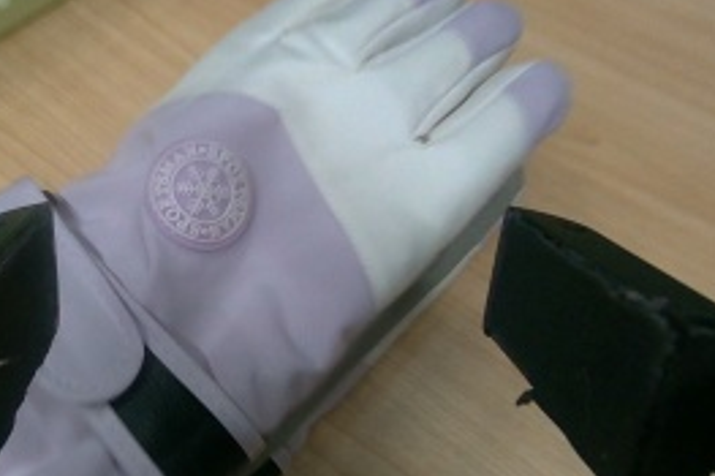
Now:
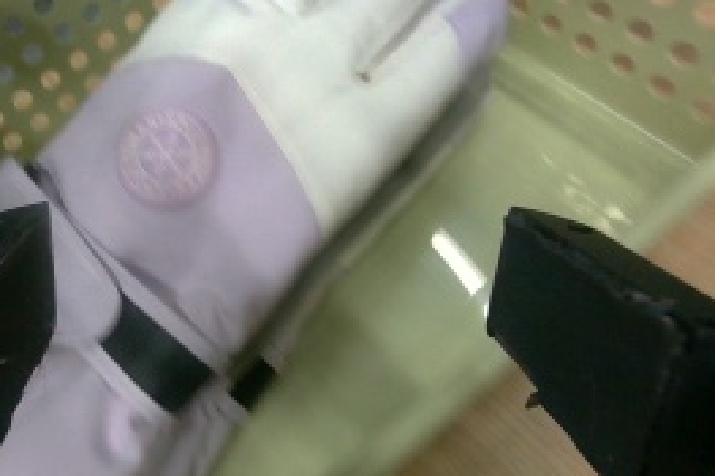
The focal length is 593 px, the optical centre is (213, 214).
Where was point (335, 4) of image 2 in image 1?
moved
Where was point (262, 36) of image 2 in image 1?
moved
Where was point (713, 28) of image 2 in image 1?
out of view
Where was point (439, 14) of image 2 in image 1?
moved
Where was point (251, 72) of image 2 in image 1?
moved
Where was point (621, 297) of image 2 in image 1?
on the gripper
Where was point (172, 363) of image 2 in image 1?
moved
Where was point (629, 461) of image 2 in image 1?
on the gripper
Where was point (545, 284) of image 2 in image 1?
on the gripper
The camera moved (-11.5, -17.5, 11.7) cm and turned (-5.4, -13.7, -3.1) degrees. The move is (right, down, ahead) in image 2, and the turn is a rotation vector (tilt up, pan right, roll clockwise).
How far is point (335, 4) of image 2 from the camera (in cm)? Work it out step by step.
Same point in image 1: it moved, so can't triangulate
Depth by eye ≈ 18.2 cm
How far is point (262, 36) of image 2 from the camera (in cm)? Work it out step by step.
Same point in image 1: it moved, so can't triangulate
Depth by eye ≈ 18.0 cm
